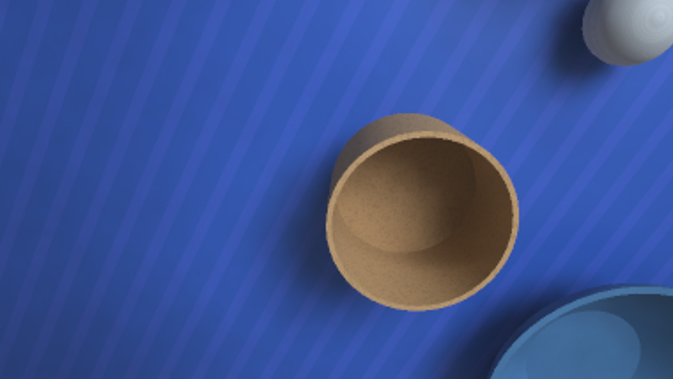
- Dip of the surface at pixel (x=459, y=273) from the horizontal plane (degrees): 89°
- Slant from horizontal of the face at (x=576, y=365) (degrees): 0°
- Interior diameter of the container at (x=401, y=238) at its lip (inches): 3.3in
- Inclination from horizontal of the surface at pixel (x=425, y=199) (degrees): 0°
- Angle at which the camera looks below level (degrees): 73°
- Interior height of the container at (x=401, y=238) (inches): 2.4in
